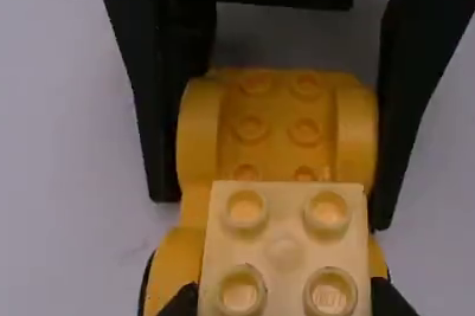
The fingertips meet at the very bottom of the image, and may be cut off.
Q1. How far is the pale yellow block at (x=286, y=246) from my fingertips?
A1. 0.6in

